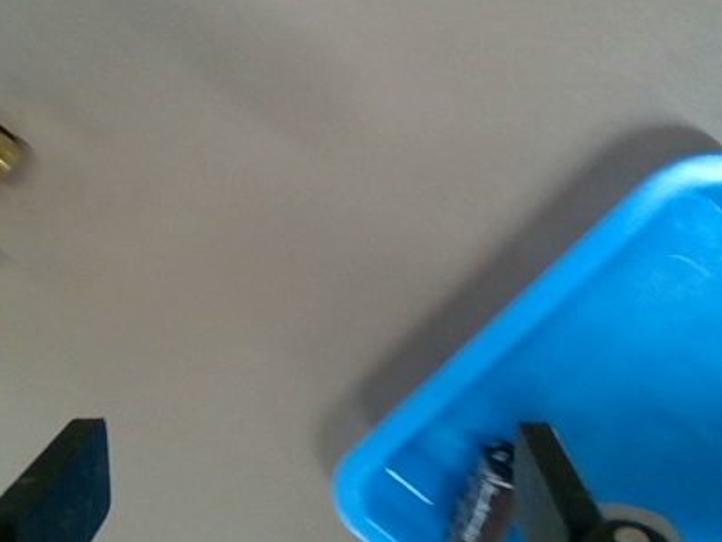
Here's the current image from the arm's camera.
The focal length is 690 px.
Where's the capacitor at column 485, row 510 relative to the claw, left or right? right
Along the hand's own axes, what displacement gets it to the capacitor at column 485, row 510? right: 75 millimeters, then down: 107 millimeters, then forward: 167 millimeters
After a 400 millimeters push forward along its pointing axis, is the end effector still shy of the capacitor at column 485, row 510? no
